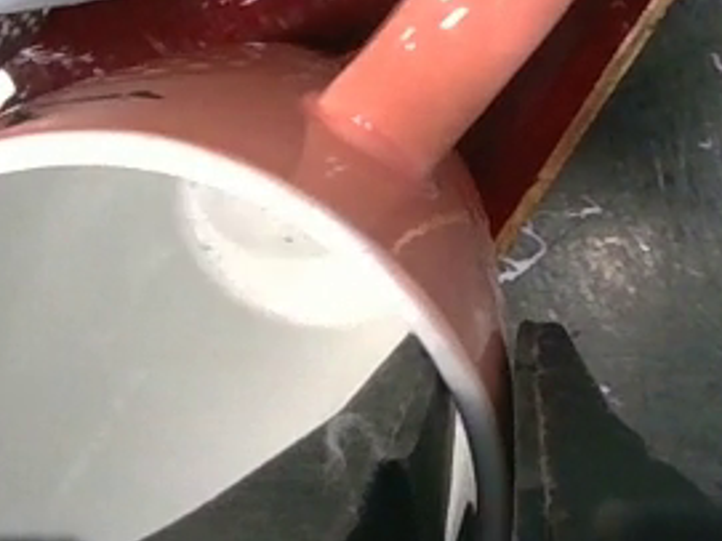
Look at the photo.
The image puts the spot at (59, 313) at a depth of 0.17 metres.
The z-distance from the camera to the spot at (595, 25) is 0.19 metres.
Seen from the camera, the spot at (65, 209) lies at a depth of 0.17 metres.
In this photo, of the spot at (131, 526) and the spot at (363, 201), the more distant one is the spot at (131, 526).
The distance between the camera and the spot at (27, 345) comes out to 0.16 metres.
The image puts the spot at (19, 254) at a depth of 0.16 metres.
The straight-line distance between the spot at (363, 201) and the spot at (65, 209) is 0.06 metres.
